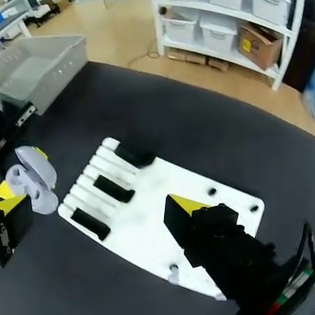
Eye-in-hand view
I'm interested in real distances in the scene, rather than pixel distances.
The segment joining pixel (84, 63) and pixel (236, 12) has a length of 1219 millimeters.
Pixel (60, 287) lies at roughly 208 millimeters from the camera.
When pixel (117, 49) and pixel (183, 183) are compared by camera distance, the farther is pixel (117, 49).
